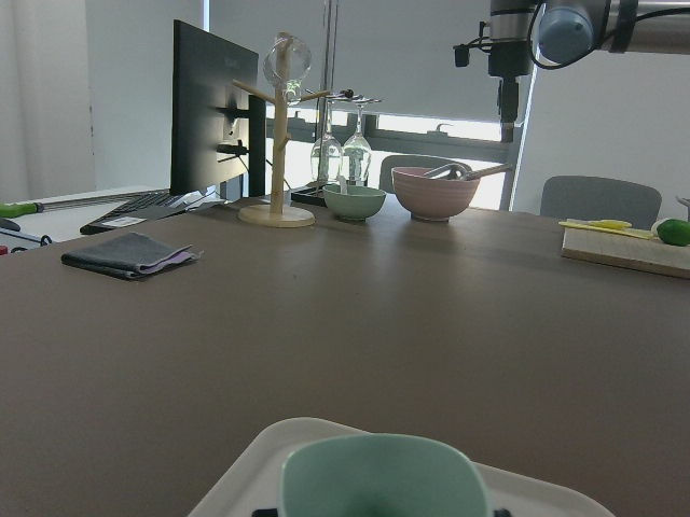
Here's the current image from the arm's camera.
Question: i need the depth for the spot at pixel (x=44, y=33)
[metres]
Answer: 2.127

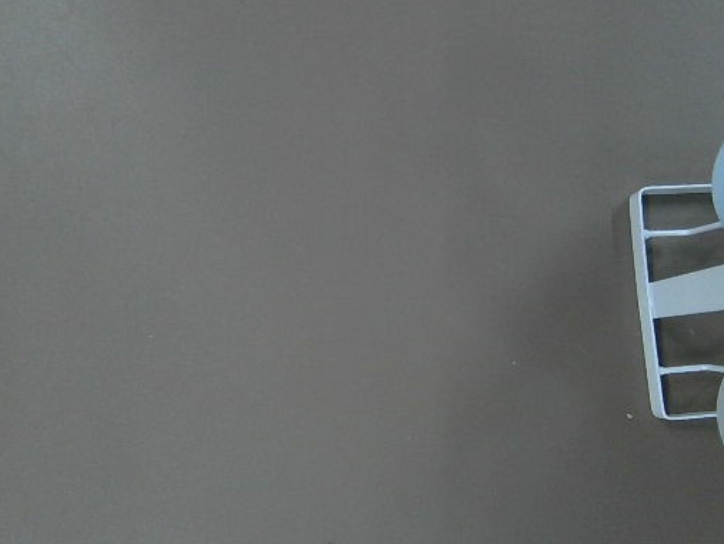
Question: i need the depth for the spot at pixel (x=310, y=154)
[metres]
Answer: 0.394

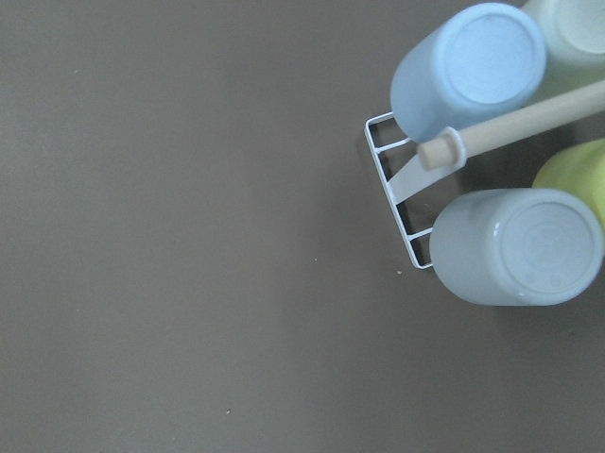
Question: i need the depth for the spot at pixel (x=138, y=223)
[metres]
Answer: 0.379

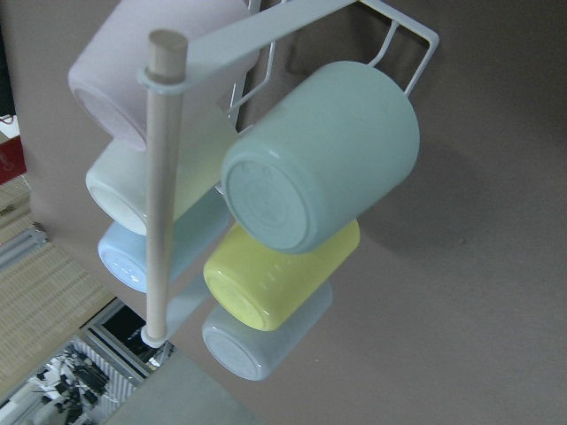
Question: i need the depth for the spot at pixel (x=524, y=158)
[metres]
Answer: 0.264

